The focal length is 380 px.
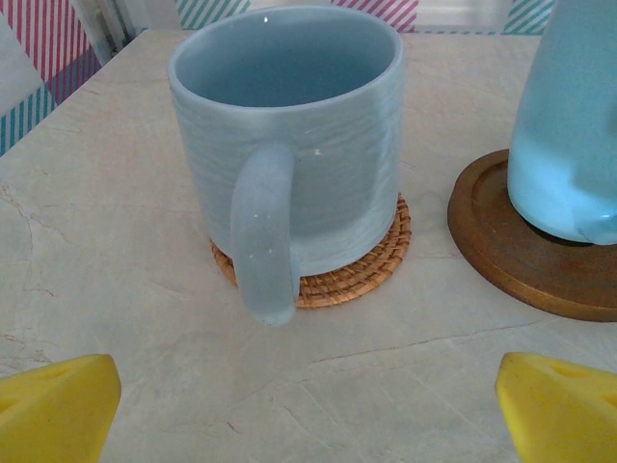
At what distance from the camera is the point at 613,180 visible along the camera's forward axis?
0.14 metres

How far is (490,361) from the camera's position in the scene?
153mm

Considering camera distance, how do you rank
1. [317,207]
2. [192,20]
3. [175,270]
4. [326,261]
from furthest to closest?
[192,20]
[175,270]
[326,261]
[317,207]

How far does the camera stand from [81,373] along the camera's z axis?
8.0 centimetres

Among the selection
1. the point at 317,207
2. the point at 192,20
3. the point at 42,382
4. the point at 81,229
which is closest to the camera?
the point at 42,382

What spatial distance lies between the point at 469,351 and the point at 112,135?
0.27 m

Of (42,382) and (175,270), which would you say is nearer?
(42,382)

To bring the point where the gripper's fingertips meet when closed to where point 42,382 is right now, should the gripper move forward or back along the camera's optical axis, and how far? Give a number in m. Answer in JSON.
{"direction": "back", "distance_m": 0.017}

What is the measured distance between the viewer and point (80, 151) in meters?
0.27

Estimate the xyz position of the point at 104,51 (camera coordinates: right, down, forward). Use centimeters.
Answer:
(-23.1, -21.0, 43.5)

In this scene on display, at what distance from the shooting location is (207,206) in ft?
0.52

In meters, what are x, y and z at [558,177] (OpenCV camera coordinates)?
(0.106, -0.023, 0.155)

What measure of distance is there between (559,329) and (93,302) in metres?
0.21

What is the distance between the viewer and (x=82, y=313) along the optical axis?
180 mm

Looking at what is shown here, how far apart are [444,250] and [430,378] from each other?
0.07 metres

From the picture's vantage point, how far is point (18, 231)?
21.9 centimetres

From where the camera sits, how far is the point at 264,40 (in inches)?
6.49

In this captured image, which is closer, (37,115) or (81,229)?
(81,229)

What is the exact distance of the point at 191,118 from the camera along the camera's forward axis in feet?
0.42

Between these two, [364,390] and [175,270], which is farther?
[175,270]

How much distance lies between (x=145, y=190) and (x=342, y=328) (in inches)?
5.98

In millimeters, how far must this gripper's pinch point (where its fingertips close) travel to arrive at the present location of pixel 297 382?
65

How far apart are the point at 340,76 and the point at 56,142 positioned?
0.750 feet

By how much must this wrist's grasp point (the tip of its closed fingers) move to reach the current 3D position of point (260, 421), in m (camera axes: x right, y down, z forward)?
(-0.017, 0.036, 0.051)

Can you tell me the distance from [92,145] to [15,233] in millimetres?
86

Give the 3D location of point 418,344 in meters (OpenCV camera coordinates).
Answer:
(0.049, 0.047, 0.159)

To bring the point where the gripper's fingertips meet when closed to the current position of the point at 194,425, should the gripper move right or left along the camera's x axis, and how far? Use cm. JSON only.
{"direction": "left", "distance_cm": 4.2}
